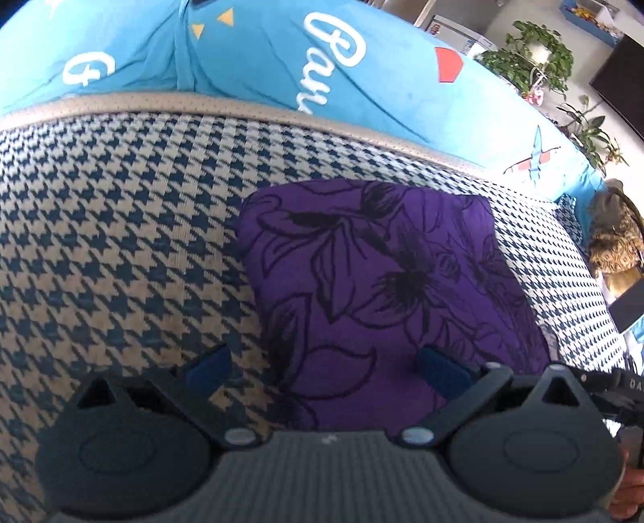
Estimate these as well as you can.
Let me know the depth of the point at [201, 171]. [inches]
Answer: 8.8 in
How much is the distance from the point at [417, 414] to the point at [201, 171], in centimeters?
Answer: 23.6 cm
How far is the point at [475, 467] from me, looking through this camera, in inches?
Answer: 1.8 in
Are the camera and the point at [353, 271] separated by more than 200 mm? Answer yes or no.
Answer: no
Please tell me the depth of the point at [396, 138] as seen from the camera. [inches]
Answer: 14.6 in
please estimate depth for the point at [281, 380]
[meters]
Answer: 0.144 m
